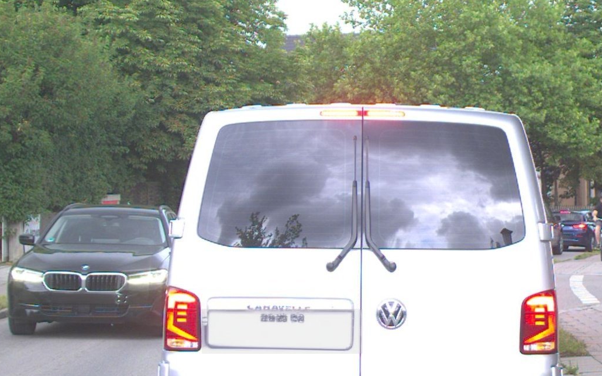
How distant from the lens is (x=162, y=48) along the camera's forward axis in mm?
55842

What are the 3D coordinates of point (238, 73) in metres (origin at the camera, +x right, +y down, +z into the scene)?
(-1.78, -3.25, 57.80)

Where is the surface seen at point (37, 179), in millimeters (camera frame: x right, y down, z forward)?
(-5897, -179, 45067)

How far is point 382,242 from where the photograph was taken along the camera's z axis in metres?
8.75

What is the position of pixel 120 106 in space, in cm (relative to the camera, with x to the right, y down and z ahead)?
(-458, -207, 5126)

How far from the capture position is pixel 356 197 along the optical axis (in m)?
8.81

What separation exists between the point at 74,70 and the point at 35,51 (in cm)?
94

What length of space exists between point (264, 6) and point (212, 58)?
504 centimetres

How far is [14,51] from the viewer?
44.3 meters

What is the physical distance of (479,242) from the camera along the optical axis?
8.76 m

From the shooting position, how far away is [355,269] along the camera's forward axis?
28.4 feet

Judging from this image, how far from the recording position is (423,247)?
8747mm

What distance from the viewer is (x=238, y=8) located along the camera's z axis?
2283 inches

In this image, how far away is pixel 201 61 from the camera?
5652 cm

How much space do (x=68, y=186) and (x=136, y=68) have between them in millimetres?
5925
